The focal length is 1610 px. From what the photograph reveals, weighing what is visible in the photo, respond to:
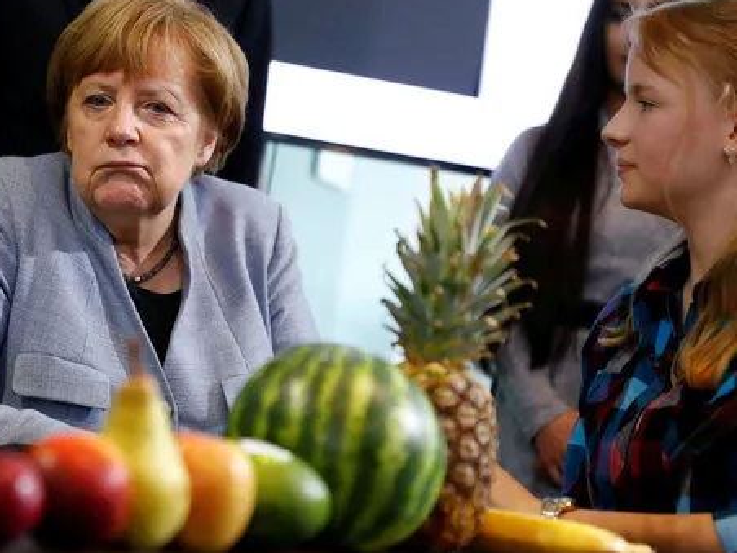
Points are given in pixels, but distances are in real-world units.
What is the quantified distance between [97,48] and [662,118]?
82cm

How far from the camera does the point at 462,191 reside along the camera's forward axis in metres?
1.58

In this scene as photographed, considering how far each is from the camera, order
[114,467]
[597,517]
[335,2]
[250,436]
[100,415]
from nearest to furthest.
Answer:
[114,467] → [250,436] → [597,517] → [100,415] → [335,2]

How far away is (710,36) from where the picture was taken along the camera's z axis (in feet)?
7.27

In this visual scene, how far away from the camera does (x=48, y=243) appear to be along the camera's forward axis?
2285 mm

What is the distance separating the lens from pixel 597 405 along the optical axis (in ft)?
7.26

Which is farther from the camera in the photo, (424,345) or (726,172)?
(726,172)

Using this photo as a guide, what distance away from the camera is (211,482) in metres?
1.25

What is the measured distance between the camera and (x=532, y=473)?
3.31 meters

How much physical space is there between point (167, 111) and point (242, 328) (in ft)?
1.13

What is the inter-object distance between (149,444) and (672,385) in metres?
1.06

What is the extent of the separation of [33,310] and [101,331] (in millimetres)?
98

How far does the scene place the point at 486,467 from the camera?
1.57 meters

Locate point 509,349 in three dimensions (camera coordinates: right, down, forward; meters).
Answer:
(0.30, 0.15, 3.37)

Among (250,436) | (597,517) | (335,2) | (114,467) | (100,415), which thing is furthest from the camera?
(335,2)

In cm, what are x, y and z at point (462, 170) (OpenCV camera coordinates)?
(25, -28, 432)

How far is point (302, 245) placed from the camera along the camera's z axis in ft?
15.3

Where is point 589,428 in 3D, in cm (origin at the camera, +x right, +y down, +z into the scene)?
(30, 21, 222)

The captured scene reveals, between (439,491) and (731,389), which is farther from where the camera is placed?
(731,389)

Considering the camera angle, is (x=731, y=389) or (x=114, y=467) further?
(x=731, y=389)

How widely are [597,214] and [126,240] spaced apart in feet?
4.36

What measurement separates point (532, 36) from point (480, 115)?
0.28m

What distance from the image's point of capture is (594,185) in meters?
3.43
